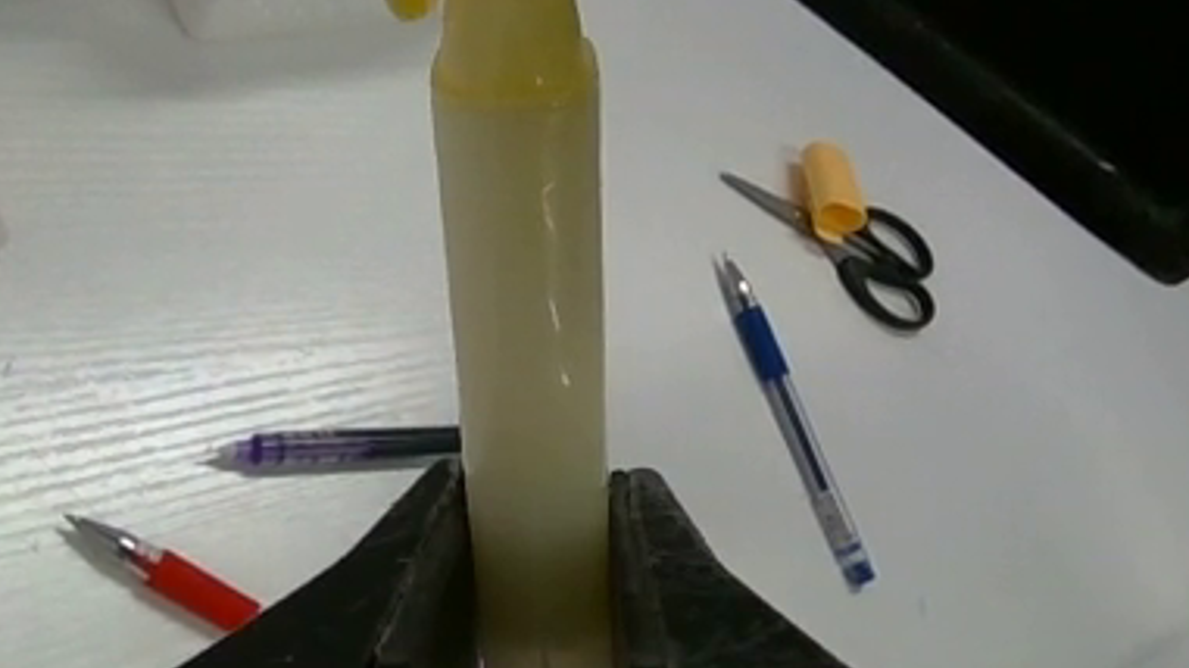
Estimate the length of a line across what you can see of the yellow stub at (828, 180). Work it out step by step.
True span: about 4.3 cm
Edge pixels: (815, 142), (846, 233)
Span in pixels = sqrt((846 - 815)^2 + (233 - 142)^2) = 96 px
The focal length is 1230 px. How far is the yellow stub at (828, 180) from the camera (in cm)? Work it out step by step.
Depth = focal length * true span / span in pixels = 1230 * 4.3 / 96 = 55.1 cm
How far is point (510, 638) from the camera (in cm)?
11.4
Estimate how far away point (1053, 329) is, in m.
0.607
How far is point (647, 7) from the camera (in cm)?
52.7
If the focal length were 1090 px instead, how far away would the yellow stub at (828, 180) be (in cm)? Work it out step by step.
Depth = focal length * true span / span in pixels = 1090 * 4.3 / 96 = 48.8 cm
